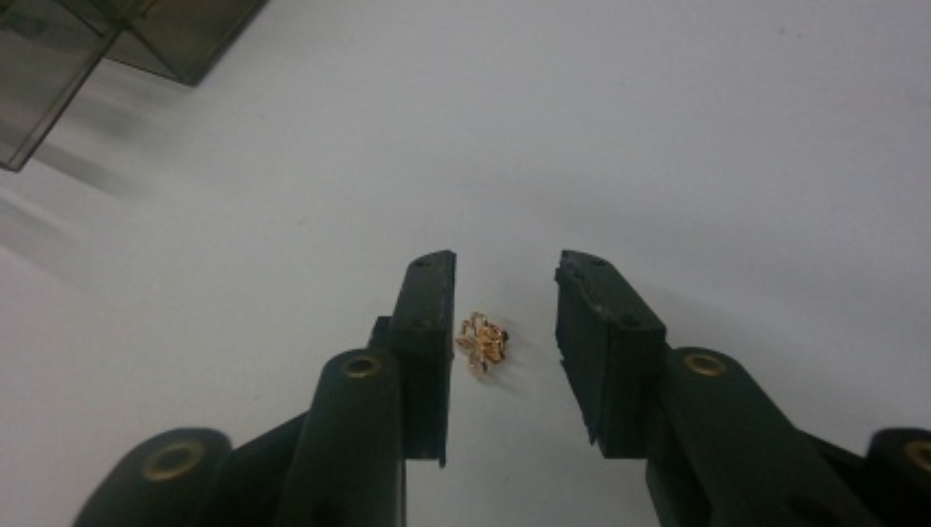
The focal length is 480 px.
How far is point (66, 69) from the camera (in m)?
0.190
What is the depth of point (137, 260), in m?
0.189
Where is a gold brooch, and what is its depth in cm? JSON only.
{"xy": [484, 337], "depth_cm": 14.2}
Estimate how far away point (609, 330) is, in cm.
7.3
